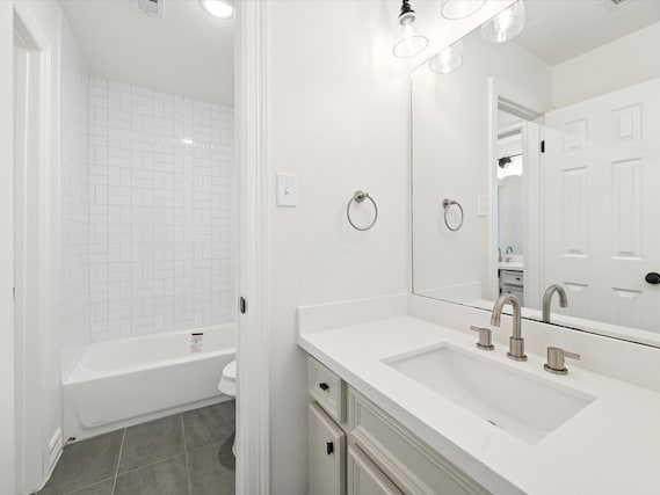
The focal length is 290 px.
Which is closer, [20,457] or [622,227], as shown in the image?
[622,227]

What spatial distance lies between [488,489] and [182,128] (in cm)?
316

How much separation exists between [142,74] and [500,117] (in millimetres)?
2627

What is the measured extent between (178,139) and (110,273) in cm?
130

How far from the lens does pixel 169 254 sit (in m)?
2.70

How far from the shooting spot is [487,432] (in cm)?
53

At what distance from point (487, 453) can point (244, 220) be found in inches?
34.7

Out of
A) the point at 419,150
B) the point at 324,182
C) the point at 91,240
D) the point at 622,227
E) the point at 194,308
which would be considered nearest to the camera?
the point at 622,227

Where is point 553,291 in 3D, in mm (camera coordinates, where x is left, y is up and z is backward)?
(-685, -135, -889)

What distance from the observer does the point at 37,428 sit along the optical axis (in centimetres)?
141

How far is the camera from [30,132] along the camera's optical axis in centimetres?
140

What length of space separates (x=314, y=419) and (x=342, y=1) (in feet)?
5.29

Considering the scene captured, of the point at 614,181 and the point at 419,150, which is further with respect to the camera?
the point at 419,150

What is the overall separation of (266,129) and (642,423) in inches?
47.2

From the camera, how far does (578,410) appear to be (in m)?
0.68

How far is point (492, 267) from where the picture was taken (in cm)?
113

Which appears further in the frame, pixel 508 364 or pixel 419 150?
pixel 419 150

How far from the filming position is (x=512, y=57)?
3.37 ft

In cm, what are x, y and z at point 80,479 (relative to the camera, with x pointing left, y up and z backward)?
(123, -114, -146)

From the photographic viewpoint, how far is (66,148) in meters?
1.81

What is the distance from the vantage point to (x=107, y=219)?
2436 mm

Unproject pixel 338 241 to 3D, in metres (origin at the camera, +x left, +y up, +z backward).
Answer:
(-0.03, 0.02, -1.18)

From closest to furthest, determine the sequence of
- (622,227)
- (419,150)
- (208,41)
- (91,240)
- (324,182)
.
1. (622,227)
2. (324,182)
3. (419,150)
4. (208,41)
5. (91,240)
